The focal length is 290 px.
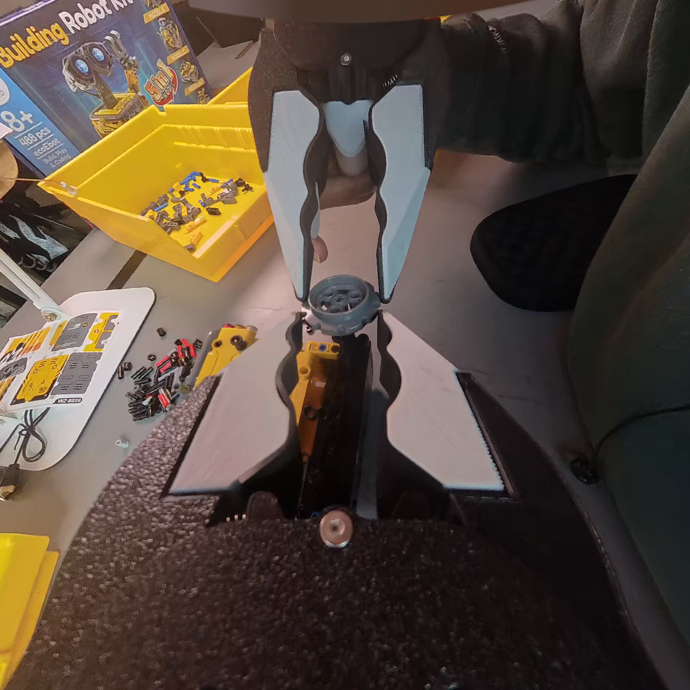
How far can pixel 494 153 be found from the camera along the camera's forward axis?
275mm

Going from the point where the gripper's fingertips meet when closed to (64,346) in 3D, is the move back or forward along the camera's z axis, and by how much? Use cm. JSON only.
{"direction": "forward", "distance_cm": 19.0}

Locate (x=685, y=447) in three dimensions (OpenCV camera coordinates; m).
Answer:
(0.152, 0.046, 0.130)

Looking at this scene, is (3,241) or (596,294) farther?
(3,241)

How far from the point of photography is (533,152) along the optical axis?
0.910 feet

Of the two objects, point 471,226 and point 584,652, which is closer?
point 584,652

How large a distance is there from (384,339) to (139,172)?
0.563 m

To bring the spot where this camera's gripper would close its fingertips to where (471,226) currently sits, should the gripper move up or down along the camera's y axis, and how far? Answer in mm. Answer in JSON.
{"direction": "up", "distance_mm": 114}

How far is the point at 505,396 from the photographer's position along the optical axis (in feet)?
0.716

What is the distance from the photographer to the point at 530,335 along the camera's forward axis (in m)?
0.237

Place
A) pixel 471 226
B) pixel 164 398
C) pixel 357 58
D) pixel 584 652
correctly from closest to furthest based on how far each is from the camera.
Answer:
pixel 584 652 → pixel 357 58 → pixel 164 398 → pixel 471 226

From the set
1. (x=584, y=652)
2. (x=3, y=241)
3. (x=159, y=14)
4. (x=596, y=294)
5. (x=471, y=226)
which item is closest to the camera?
(x=584, y=652)

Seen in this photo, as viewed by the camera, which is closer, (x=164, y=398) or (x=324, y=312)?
(x=324, y=312)

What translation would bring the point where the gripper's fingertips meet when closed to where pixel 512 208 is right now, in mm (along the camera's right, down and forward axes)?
(166, -121, 133)

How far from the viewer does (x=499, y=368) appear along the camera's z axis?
0.229 meters

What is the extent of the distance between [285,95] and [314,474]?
0.611ft

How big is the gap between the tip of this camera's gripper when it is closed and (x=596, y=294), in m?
0.167

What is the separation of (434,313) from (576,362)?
0.364 ft

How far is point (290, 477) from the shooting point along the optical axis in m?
0.073

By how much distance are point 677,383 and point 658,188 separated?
0.098 meters

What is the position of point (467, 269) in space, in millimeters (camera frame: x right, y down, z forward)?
(121, -75, 286)

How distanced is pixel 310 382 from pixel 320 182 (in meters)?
0.120

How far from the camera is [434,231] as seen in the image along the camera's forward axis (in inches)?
12.72

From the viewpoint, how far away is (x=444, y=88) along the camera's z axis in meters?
0.136

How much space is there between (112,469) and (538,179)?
525mm

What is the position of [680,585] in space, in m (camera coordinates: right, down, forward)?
(0.161, 0.116, 0.139)

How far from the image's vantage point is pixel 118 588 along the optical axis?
0.048 meters
